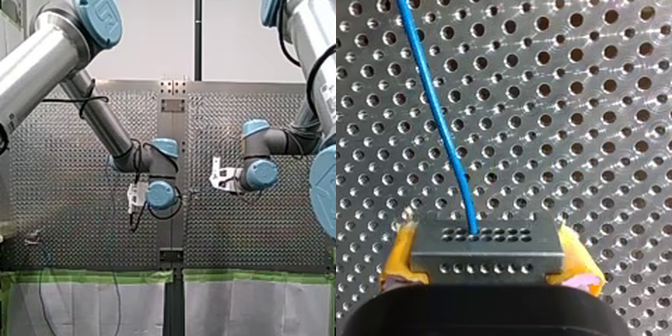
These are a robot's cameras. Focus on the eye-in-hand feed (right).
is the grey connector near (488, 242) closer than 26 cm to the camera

Yes.

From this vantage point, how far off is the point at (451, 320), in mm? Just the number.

76

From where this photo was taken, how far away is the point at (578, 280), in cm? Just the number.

11.3

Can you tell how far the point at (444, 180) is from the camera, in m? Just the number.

0.309

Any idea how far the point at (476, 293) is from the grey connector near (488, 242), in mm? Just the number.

31

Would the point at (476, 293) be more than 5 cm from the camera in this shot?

Yes.

